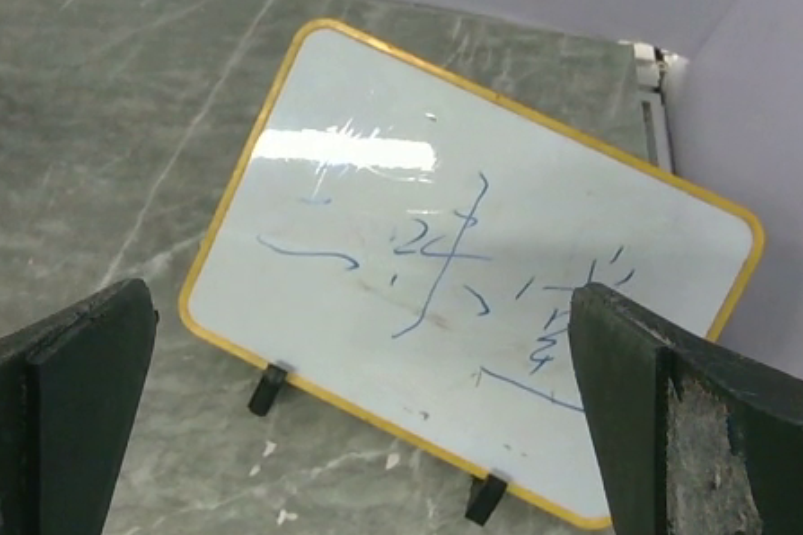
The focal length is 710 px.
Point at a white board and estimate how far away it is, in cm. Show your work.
Location: (412, 223)
Endpoints: (389, 429), (542, 117)
Size in the image = √((542 - 389)² + (429 - 117)²) = 347 px
Actual size ≈ 20.9 cm
Distance from the camera = focal length × actual size / size in the image = 710 × 20.9 / 347 = 42.8 cm
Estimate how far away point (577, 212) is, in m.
0.41
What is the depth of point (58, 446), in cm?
10.6
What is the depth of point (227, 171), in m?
0.53
